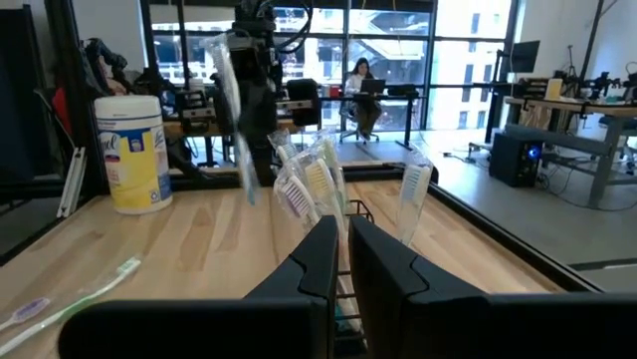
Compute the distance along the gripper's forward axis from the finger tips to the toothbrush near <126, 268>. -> Roughly 264 mm.
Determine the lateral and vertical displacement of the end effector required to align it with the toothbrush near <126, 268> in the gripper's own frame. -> The gripper should go 268 mm to the left and 213 mm down.
